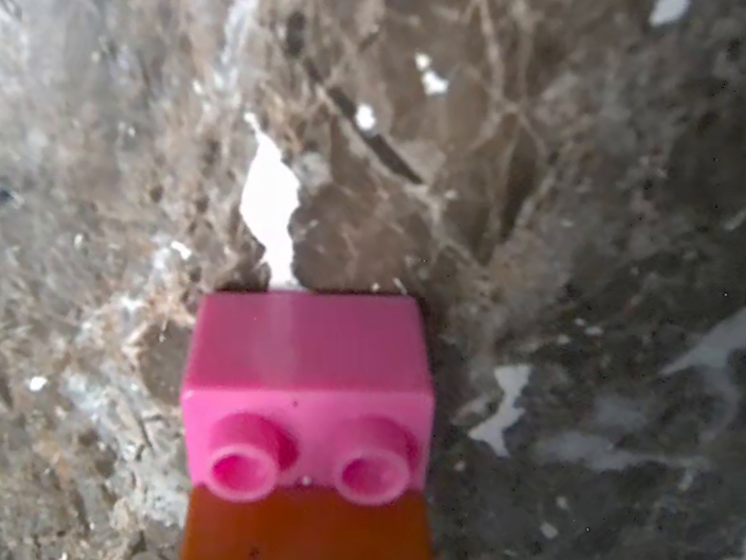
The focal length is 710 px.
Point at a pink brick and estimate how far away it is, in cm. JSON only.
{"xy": [305, 383], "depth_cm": 8.8}
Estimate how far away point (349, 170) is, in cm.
9.5
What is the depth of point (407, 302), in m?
0.102
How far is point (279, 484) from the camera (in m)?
0.093
